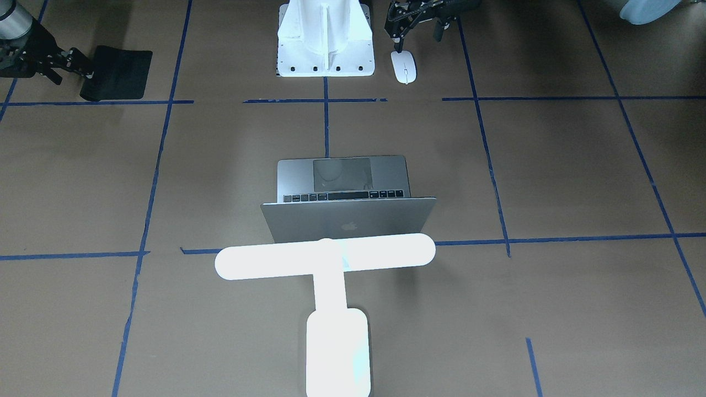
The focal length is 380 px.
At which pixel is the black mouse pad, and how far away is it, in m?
(113, 73), 1.002 m
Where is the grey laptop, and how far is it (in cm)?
(325, 197), 87.3 cm
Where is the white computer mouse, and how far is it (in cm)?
(404, 63), 102.7 cm
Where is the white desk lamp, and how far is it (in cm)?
(338, 354), 42.7 cm
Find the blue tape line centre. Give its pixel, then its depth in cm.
(326, 124), 96.5 cm
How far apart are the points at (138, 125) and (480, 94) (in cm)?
88.5
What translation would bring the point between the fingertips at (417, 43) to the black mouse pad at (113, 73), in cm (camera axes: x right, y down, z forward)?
-76.1, -1.5, 22.5
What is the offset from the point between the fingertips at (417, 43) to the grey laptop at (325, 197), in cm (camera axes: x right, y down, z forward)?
-19.4, 31.1, 9.7
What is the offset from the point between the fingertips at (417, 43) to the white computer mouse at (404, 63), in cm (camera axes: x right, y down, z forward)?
0.6, -5.2, 25.1
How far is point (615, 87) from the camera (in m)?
1.064
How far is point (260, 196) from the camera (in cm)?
88.2
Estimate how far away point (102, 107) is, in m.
0.965
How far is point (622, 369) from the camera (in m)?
0.756
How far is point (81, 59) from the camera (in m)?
0.826
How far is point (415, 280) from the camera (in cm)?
81.5
